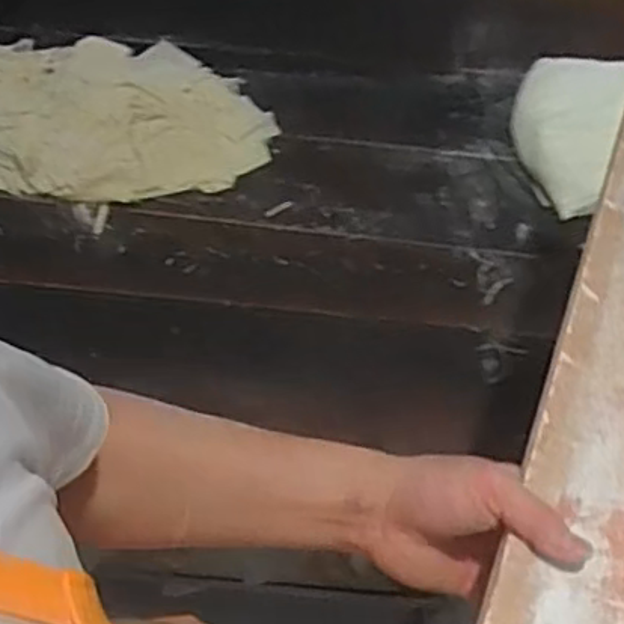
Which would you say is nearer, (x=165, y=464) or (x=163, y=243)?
(x=165, y=464)

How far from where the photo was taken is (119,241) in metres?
1.041

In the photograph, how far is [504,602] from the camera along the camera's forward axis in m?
0.470

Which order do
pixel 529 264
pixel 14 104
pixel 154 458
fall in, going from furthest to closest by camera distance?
1. pixel 14 104
2. pixel 529 264
3. pixel 154 458

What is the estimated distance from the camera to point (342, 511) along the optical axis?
1.692ft

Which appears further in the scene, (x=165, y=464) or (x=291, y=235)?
(x=291, y=235)

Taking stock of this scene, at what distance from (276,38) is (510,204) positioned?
395 millimetres

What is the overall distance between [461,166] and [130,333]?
1.530 feet

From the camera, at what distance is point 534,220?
1.084 meters

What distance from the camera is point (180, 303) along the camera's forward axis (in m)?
0.992

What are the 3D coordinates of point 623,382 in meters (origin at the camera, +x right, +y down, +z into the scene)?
(0.200, 0.045, 0.570)

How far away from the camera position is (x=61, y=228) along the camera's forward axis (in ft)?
3.485

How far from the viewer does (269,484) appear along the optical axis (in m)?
0.517

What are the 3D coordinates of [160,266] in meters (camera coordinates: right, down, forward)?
(-0.175, -0.053, 1.020)

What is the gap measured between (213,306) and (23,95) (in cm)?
40.5

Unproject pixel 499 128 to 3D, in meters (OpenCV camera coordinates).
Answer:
(0.243, -0.237, 1.158)

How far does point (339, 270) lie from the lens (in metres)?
1.023

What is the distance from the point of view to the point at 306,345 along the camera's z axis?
3.206 feet

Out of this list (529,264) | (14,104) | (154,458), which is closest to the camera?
(154,458)

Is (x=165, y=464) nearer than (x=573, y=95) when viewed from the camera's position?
Yes

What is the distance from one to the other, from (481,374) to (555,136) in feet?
1.113

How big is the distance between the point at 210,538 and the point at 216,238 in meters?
0.569

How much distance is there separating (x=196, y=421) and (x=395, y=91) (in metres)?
0.778
